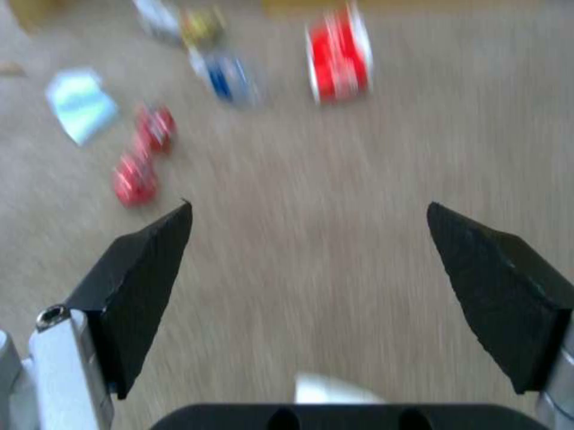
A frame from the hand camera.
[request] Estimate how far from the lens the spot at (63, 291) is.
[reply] 32.1 centimetres
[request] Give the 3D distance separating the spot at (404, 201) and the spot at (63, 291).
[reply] 39.6 centimetres
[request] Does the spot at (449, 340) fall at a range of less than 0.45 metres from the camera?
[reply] yes
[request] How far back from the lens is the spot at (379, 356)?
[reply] 25.7 centimetres
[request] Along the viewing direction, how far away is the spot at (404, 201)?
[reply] 32.8 centimetres
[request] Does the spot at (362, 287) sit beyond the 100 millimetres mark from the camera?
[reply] yes
